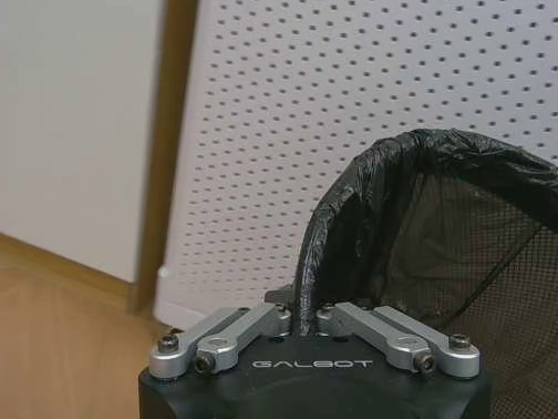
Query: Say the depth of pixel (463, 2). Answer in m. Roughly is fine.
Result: 0.42 meters.
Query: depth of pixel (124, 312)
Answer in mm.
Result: 752 millimeters.
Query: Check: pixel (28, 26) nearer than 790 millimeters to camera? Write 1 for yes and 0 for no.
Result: 1
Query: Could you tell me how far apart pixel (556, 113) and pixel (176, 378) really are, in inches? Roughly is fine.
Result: 18 inches.
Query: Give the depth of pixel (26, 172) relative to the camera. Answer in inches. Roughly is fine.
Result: 27 inches.
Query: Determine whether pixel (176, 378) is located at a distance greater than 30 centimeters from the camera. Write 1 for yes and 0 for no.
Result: 0
